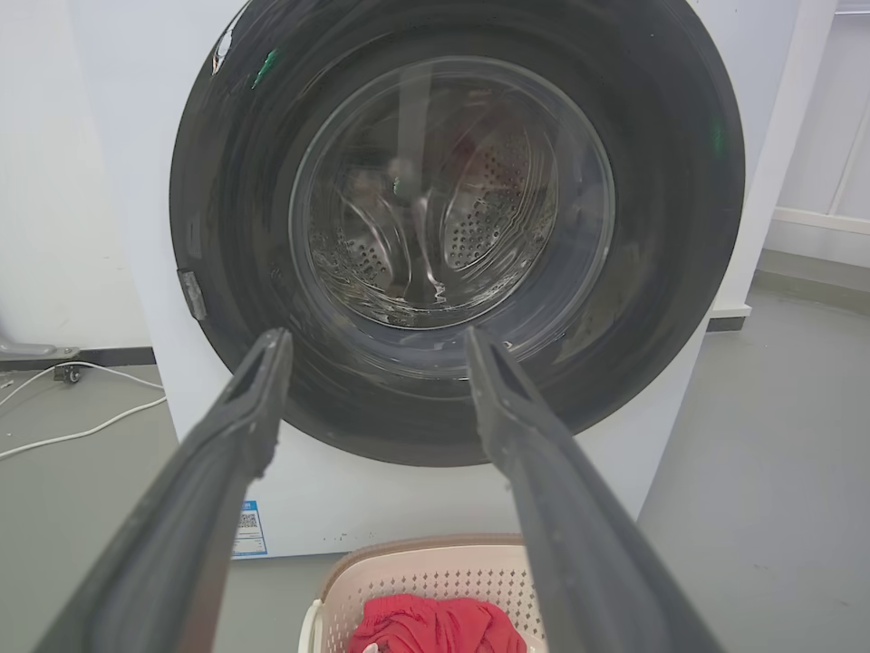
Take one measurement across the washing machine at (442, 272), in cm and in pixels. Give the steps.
Actual size ≈ 54.8 cm
Edges: (136, 280), (726, 265)
Size in the image = √((726 - 136)² + (280 - 265)²) = 590 px
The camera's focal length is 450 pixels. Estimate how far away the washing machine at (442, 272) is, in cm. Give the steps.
Distance = focal length × actual size / size in the image = 450 × 54.8 / 590 = 41.8 cm
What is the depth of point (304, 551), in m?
0.62
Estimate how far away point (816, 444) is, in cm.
82.3
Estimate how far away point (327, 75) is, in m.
0.34
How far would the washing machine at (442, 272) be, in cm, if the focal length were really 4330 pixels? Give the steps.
Distance = focal length × actual size / size in the image = 4330 × 54.8 / 590 = 402.2 cm
